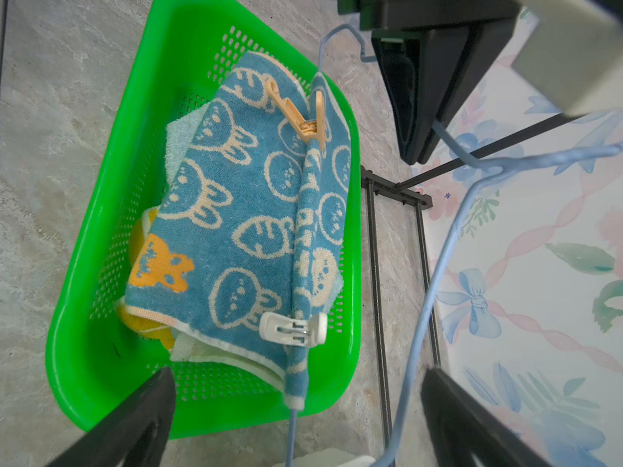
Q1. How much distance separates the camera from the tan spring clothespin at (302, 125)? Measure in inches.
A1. 8.7 in.

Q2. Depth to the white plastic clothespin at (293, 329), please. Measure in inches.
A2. 6.0 in.

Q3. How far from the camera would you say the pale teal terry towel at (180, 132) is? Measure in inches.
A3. 9.6 in.

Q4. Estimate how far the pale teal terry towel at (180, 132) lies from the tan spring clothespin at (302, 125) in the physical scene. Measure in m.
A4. 0.117 m.

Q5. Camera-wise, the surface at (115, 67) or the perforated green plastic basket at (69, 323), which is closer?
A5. The perforated green plastic basket at (69, 323).

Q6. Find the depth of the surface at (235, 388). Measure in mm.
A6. 219 mm.

